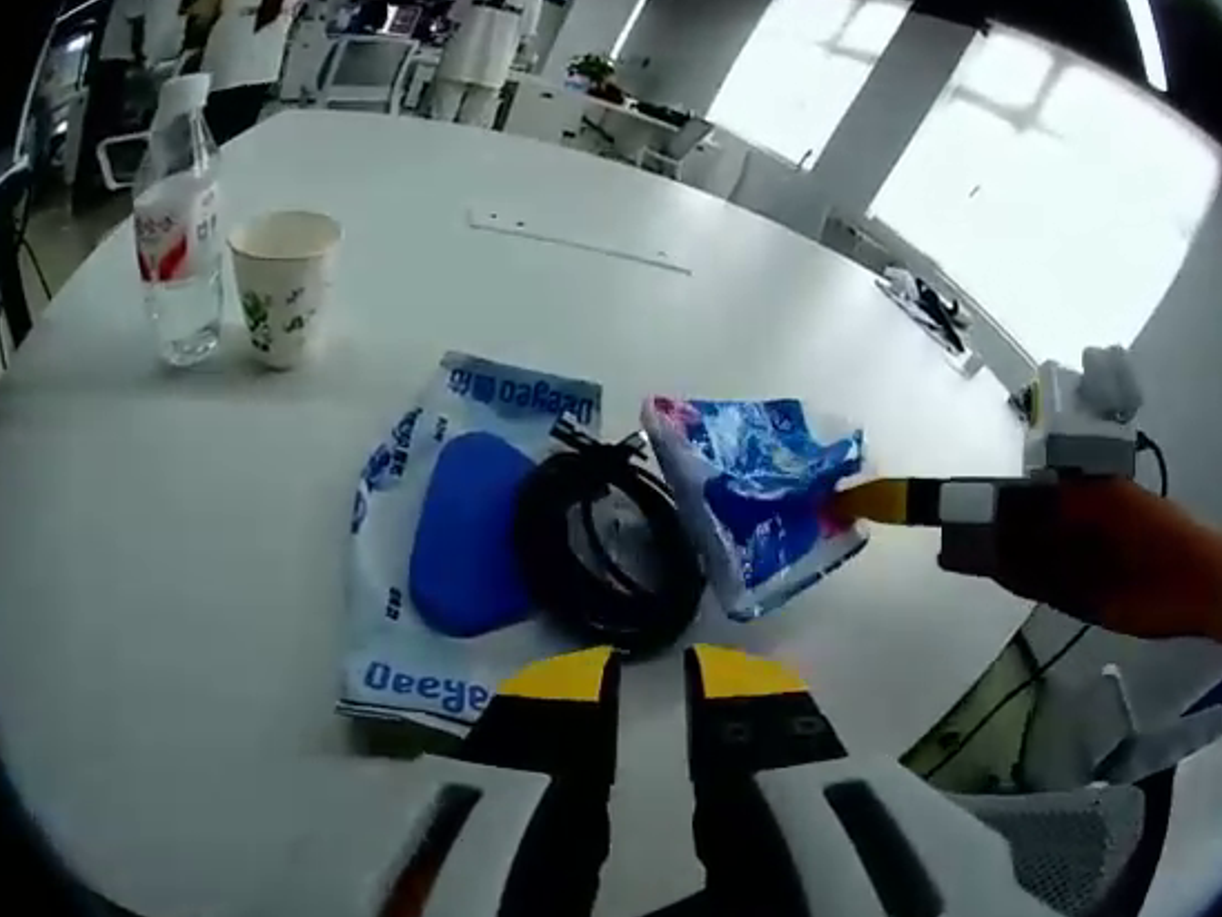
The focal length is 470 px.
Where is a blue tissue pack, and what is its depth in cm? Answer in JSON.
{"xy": [755, 470], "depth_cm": 22.3}
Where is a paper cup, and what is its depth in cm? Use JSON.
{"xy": [294, 297], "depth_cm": 18.9}
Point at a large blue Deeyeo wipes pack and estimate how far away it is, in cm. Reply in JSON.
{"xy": [403, 668], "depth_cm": 14.2}
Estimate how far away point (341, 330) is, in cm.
26.1
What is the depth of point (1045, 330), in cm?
166.3
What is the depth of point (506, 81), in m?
2.183
